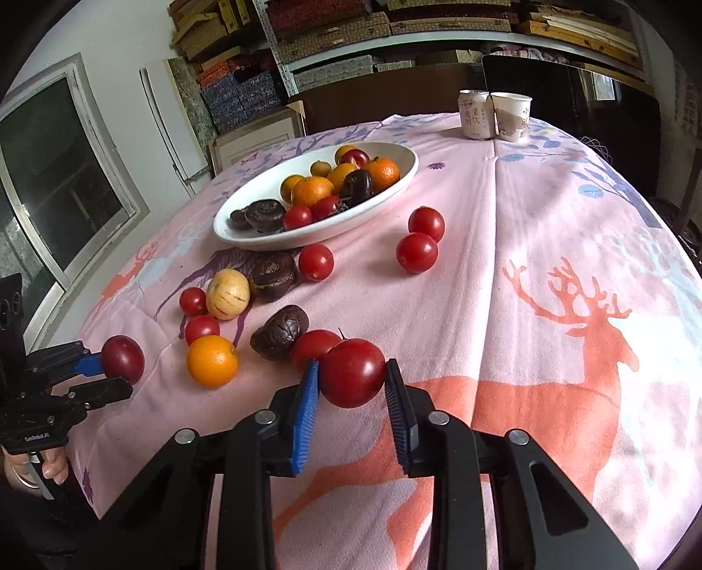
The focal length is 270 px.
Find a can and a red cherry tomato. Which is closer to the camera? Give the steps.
Can: pixel (476, 109), depth ≈ 33.8 cm
Red cherry tomato: pixel (352, 371), depth ≈ 11.4 cm
Comparison: 11.4 < 33.8
Answer: red cherry tomato
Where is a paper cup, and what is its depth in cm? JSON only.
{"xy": [513, 108], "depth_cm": 29.7}
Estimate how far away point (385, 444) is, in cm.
11.8
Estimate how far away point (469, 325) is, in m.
0.15
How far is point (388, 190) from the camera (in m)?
0.22
